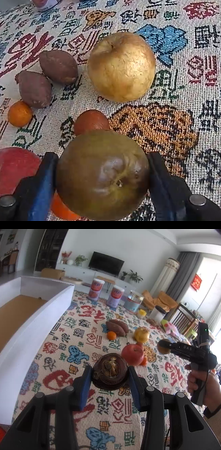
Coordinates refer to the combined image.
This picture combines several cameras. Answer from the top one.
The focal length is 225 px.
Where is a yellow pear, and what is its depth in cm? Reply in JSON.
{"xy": [121, 68], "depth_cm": 17.4}
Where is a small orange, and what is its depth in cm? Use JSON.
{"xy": [20, 114], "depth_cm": 24.3}
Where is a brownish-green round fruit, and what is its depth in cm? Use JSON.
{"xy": [103, 175], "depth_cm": 9.1}
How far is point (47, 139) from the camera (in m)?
0.226
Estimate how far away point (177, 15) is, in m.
0.256
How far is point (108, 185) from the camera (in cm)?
9.1
